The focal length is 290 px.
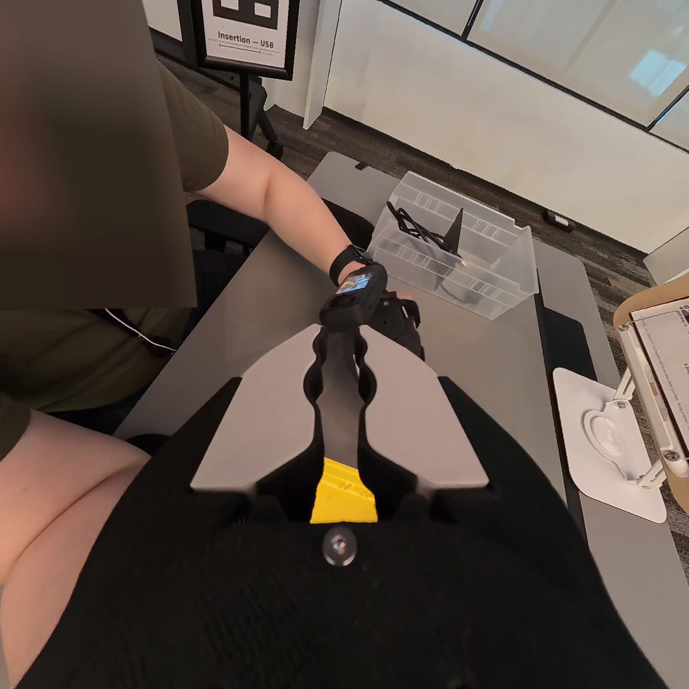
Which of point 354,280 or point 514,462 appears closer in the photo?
point 514,462

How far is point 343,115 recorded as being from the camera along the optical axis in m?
2.613

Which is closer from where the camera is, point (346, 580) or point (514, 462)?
point (346, 580)

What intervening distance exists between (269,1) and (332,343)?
847mm

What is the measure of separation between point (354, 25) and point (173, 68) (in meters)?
1.405

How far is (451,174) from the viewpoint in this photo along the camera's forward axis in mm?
2632

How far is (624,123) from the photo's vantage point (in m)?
2.145

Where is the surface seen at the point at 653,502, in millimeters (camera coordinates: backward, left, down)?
(-444, -475, 242)

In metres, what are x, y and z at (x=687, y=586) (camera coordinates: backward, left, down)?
(-0.393, -0.467, 0.329)

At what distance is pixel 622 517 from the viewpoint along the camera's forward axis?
423 mm

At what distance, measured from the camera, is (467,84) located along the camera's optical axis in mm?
2189

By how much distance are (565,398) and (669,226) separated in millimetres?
3425

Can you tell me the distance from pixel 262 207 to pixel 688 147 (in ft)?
11.530

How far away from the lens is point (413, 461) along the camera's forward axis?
2.71 inches

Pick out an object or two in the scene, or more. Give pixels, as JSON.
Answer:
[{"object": "yellow bin", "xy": [343, 496]}, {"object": "clear plastic bin", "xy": [514, 268]}]

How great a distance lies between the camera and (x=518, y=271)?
563mm

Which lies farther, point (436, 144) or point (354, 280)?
point (436, 144)

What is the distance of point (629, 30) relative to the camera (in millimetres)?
1867
